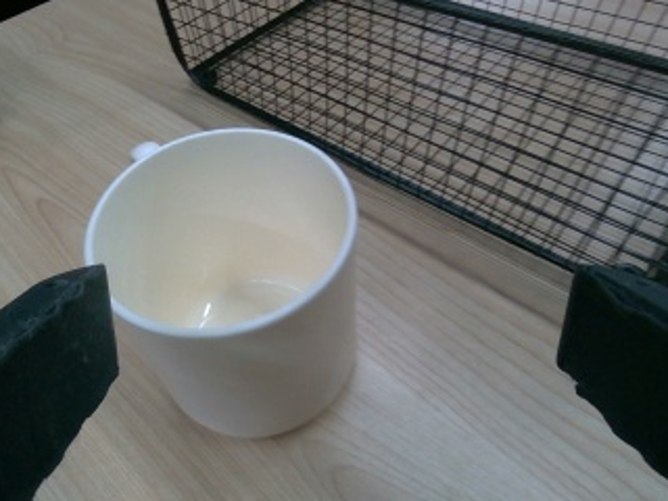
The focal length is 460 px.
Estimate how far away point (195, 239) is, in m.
0.186
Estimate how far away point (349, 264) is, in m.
0.128
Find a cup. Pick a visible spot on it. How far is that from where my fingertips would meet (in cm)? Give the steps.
Where the fingertips would meet: pixel (333, 276), depth ≈ 11.2 cm
Cup: pixel (222, 228), depth ≈ 18.9 cm
Forward = object depth − fingertip depth = 18.9 − 11.2 = 7.7 cm
Right of the fingertips ≈ -4.0 cm
Down from the fingertips ≈ -1.5 cm
Total distance = √(forward² + right² + down²) = √(7.7² + (-4.0)² + (-1.5)²) = 8.8 cm
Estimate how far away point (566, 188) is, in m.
0.247
